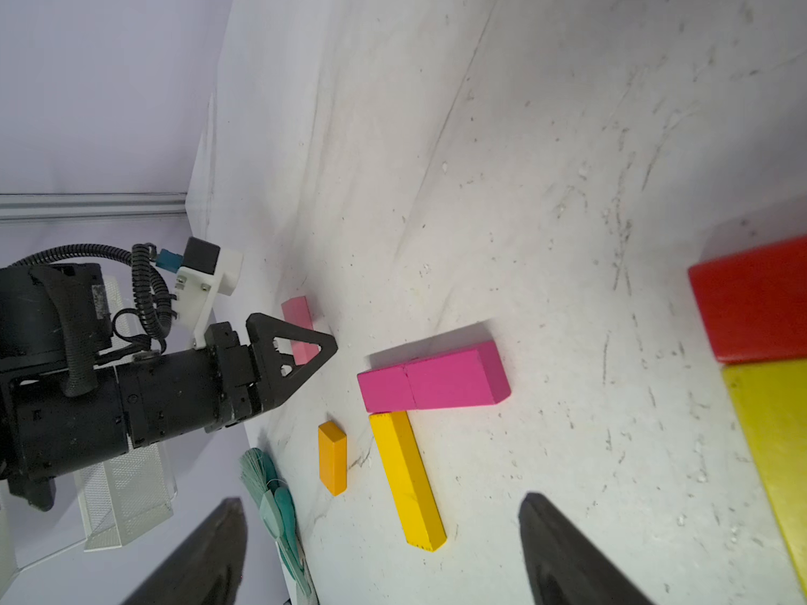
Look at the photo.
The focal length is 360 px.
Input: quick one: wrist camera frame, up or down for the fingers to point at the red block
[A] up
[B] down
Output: [A]
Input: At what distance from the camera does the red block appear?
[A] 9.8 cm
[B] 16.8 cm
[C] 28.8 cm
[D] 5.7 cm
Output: [A]
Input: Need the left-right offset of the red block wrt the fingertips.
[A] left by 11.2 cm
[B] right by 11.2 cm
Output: [B]
